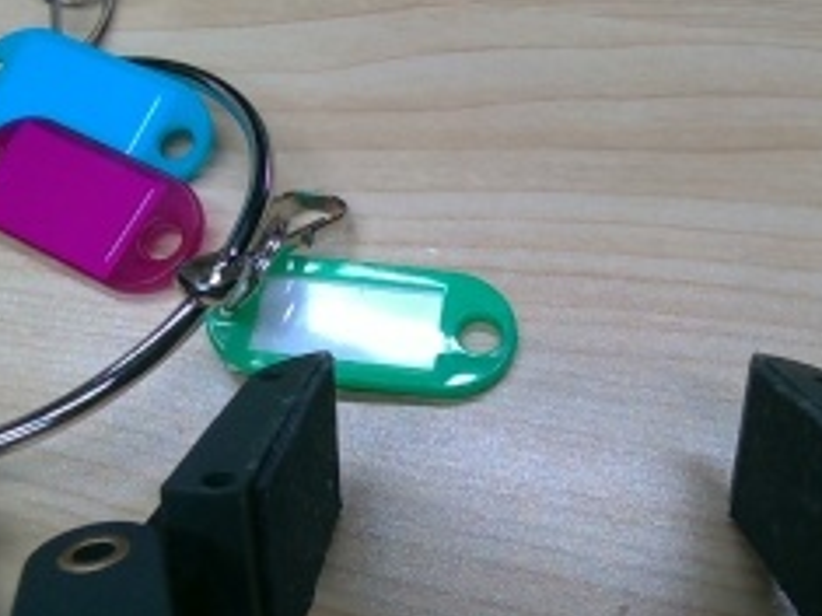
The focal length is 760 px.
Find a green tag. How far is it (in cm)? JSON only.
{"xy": [365, 330], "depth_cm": 11.7}
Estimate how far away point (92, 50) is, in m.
0.139
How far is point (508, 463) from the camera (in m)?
0.114
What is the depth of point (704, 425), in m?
0.117
